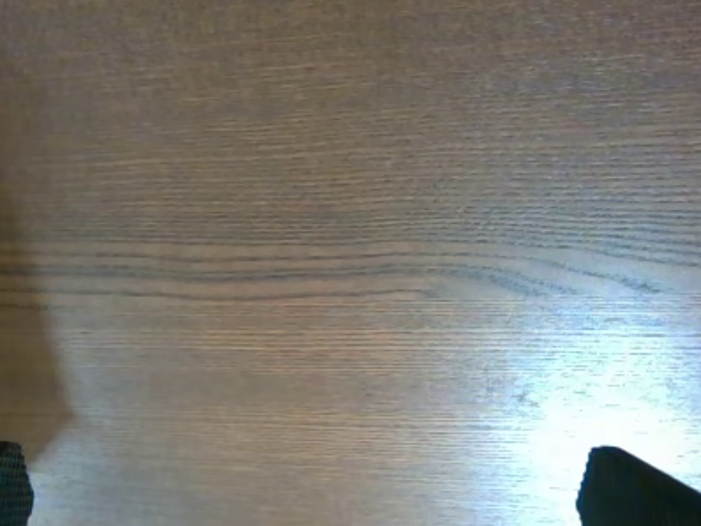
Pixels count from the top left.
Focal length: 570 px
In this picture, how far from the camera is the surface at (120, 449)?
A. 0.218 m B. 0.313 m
B
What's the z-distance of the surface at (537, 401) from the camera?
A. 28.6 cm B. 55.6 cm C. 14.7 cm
A
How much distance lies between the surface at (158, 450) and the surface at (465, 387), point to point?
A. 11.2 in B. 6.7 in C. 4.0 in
B
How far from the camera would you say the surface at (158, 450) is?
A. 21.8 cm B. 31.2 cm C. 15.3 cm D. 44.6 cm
B
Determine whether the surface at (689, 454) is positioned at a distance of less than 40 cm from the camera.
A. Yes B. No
A
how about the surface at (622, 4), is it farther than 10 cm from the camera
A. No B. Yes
B
